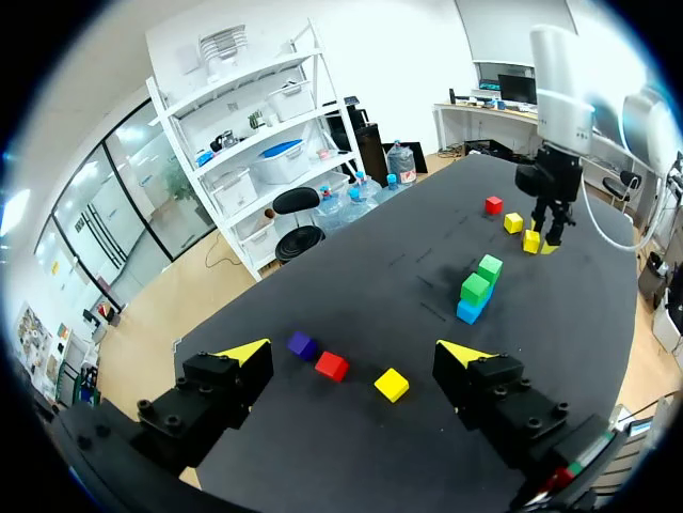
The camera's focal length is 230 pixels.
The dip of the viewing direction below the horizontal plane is 39°.
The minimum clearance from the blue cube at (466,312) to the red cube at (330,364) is 6.5 in.
